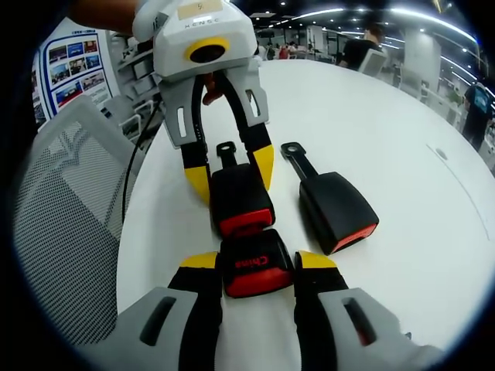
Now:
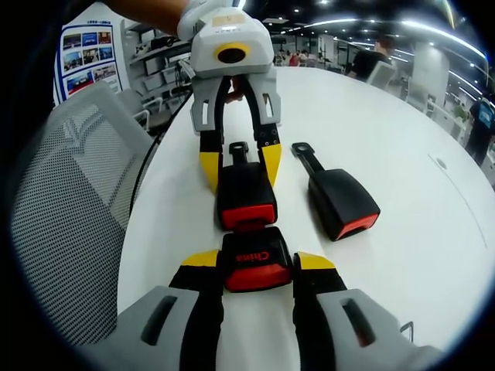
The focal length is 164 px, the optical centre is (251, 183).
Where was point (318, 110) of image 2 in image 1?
[309, 105]
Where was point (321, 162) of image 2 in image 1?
[313, 165]
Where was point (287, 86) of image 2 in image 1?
[275, 80]
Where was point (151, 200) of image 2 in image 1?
[141, 216]
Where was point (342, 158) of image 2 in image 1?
[336, 158]
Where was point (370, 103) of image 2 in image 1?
[364, 93]
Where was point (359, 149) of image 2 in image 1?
[354, 145]
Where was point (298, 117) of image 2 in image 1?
[288, 114]
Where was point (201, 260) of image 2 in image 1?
on the gripper
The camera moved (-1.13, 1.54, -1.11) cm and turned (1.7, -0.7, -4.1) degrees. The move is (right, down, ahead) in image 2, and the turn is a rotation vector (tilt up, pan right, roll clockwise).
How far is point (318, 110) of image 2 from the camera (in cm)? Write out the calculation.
Match in image 1: (309, 105)
Lens distortion: too large to triangulate
Estimated depth ≈ 34.2 cm
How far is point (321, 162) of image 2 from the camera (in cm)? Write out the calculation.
Match in image 1: (313, 165)
Lens distortion: small
With the camera's turn undone = (313, 165) rotated by (-1.7, 0.7, 4.1) degrees = (316, 174)
Disparity in y = 174 - 162 = 12 px
Pixels from centre = 174 - 183 = -9 px
Depth = (focal length × move down - pixels from centre × move ahead) / disparity = (164 × 1.54 - (-9) × (-1.11)) / 12 = (252.56 - 9.99) / 12 = 242.57 / 12 = 20.2 cm
